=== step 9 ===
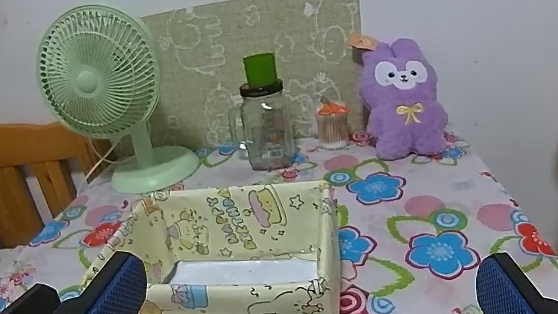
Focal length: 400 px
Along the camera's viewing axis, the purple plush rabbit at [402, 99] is 63 cm out.
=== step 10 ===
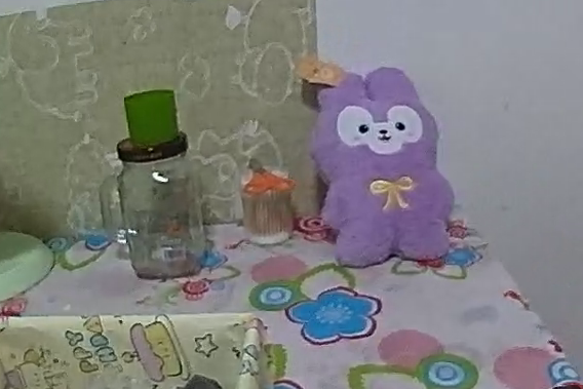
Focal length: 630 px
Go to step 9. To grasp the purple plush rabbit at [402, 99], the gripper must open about 12 cm.
